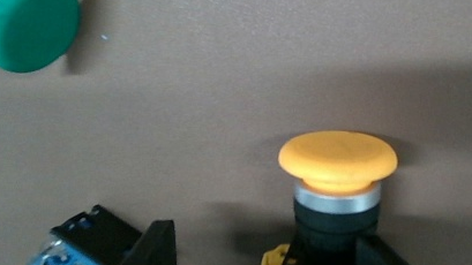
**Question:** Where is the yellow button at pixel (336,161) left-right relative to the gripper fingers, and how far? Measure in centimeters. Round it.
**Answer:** right: 2 centimeters

